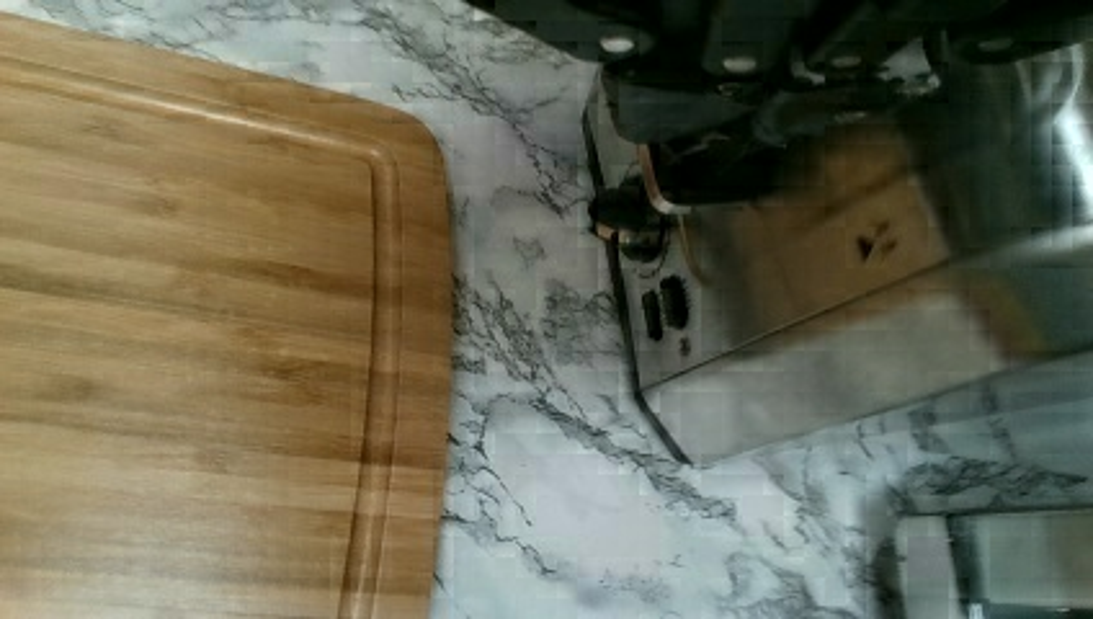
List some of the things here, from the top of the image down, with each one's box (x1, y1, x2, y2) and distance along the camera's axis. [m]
- wooden cutting board: [0, 15, 451, 619], 0.244 m
- metallic silver box: [624, 46, 1093, 462], 0.154 m

